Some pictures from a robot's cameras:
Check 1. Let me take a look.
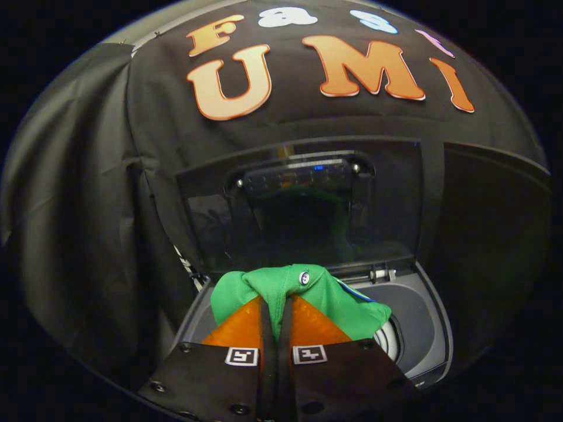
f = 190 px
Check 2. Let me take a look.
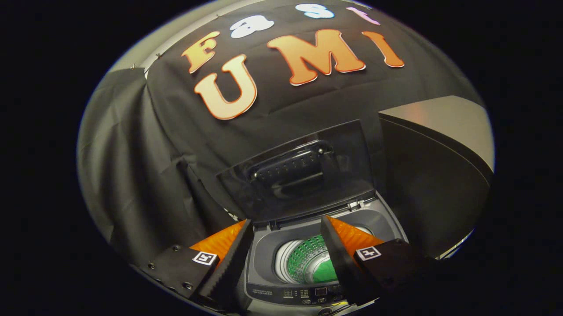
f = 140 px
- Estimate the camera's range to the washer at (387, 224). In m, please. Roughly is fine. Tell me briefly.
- It's about 0.26 meters away.
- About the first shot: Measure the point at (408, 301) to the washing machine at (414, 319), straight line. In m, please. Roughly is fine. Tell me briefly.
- About 0.04 meters, straight-line.
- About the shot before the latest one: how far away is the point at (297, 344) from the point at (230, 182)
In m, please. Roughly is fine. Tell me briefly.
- 0.25 meters
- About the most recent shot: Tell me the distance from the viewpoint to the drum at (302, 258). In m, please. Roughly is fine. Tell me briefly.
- Roughly 0.37 meters.
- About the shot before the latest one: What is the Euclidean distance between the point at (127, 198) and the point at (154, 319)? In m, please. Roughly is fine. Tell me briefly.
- That's roughly 0.60 meters.
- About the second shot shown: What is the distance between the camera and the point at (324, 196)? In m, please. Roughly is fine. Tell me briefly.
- 0.36 meters from the camera.
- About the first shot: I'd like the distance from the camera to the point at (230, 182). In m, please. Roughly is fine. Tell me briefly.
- Somewhere near 0.27 meters.
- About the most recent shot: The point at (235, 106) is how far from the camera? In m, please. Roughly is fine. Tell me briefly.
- Roughly 0.61 meters from the viewpoint.
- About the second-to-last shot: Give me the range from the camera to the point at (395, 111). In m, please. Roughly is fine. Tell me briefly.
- The camera is 0.45 meters from the point at (395, 111).
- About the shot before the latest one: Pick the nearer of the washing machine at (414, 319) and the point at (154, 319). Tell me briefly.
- Looks like the washing machine at (414, 319).
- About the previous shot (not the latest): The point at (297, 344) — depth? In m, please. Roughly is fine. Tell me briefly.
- About 0.07 meters from the camera.
